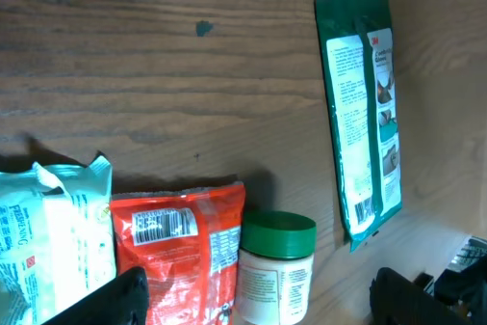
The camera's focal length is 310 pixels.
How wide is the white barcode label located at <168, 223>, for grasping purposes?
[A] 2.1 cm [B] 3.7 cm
A
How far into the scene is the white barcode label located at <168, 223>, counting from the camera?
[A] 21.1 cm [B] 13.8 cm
A
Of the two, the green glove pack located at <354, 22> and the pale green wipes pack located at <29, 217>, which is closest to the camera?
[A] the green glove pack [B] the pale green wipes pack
B
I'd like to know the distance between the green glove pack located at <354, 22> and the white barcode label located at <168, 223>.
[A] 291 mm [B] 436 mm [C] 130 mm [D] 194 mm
A
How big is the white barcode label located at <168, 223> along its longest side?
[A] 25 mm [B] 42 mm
B
